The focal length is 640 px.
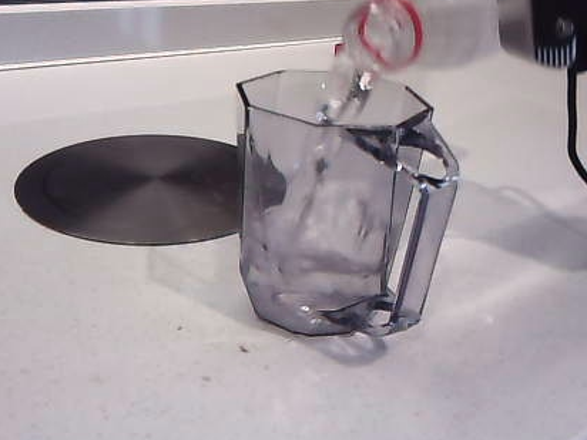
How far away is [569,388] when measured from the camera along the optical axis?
0.889 feet

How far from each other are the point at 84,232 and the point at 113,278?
0.159ft

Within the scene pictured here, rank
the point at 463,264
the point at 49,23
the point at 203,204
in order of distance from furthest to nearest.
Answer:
the point at 49,23, the point at 203,204, the point at 463,264

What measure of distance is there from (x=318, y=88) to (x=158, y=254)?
121 mm

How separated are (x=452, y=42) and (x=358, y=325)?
0.145 m

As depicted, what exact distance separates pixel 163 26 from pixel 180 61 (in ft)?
0.182

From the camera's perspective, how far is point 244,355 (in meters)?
0.274

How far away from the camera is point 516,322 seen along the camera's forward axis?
0.311 m

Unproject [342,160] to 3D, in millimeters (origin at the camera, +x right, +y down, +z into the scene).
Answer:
(19, -23, 245)

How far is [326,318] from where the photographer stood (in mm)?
283

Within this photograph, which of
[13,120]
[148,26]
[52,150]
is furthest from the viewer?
[148,26]

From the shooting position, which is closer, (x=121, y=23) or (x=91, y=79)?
(x=91, y=79)

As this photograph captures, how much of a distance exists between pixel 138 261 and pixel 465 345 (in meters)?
0.168

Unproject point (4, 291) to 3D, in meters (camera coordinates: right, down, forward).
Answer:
(-0.135, 0.033, 0.304)

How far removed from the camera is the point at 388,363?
10.87 inches

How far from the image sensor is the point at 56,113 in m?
0.526

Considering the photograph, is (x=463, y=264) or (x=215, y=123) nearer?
(x=463, y=264)

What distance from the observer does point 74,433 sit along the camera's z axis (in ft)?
0.755

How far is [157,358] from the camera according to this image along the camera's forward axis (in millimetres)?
269

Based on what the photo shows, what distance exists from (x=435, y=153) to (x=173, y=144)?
0.906ft

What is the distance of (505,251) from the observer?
0.375 meters

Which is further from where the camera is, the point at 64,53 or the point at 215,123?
the point at 64,53

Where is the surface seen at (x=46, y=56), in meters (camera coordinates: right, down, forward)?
(-0.243, -0.161, 0.654)
